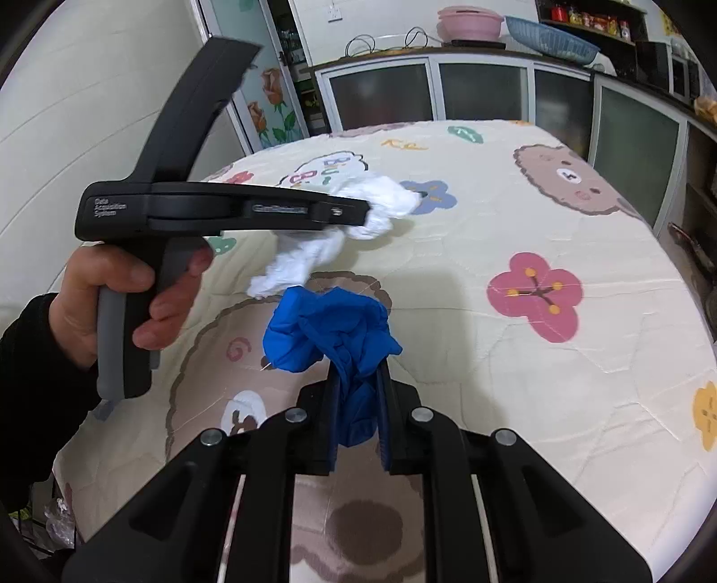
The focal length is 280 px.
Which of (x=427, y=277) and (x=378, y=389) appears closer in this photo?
(x=378, y=389)

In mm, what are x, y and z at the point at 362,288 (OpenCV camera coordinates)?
(2, -3, 216)

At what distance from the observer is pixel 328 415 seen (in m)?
0.077

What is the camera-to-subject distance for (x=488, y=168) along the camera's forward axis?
31.9 cm

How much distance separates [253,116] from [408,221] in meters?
2.051

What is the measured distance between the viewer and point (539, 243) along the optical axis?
210mm

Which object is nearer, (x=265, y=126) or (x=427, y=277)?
(x=427, y=277)

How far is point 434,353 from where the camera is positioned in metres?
0.167

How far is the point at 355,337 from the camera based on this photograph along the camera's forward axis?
0.116 metres

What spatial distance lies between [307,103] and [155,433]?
2.693m

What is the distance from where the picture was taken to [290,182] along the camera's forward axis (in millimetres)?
397

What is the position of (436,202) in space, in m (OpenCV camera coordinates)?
(0.084, -0.096, 0.281)

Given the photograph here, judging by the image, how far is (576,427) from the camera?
0.353ft

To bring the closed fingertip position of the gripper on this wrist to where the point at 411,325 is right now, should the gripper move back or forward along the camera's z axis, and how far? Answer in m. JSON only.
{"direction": "forward", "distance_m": 0.055}

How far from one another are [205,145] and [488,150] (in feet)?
5.506

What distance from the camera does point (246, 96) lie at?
1529 millimetres

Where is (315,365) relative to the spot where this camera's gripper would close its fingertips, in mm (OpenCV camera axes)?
(-31, 13, 48)

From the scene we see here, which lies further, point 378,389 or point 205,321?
point 205,321

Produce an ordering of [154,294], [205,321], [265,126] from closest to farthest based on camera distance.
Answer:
[154,294] < [205,321] < [265,126]

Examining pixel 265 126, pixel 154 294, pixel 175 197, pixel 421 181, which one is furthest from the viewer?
pixel 265 126

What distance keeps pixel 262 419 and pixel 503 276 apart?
0.661 feet

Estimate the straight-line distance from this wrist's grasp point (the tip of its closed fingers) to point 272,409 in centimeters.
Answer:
7.5

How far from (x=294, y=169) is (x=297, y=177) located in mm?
40

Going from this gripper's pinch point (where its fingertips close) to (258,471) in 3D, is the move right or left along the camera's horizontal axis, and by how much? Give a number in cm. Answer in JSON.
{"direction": "left", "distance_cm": 2.5}

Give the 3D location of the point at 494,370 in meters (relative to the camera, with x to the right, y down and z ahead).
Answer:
(0.083, 0.048, 0.148)

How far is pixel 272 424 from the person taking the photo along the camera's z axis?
0.231 ft

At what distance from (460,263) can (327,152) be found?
0.362 m
